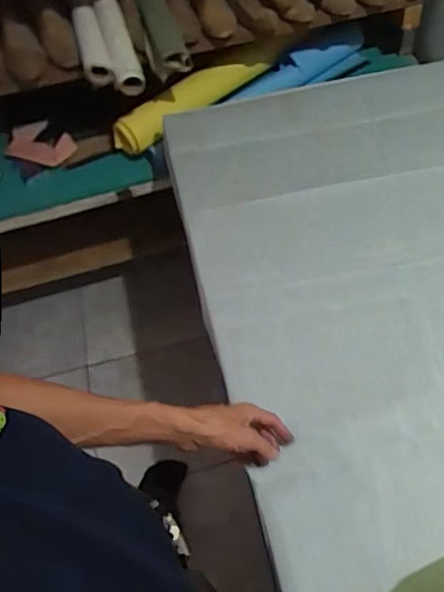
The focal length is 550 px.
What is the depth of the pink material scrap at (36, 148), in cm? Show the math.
Opposite edges: (11, 134), (76, 151)
Actual size: about 15.6 cm
Size in the image = sqrt((76 - 11)^2 + (151 - 134)^2) = 67 px
Distance = focal length * actual size / size in the image = 550 * 15.6 / 67 = 128.1 cm
